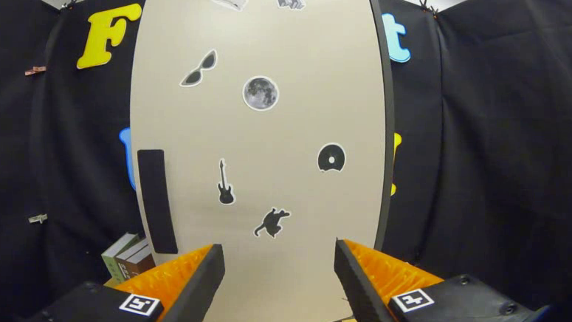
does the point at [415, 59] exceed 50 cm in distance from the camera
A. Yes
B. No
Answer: A
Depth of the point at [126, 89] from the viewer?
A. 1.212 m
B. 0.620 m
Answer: B
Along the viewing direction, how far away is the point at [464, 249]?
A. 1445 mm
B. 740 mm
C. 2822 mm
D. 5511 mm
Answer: B
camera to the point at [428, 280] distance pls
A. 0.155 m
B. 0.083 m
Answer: B
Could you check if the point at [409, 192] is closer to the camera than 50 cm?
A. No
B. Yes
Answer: A
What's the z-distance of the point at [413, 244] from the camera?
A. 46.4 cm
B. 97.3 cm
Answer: B
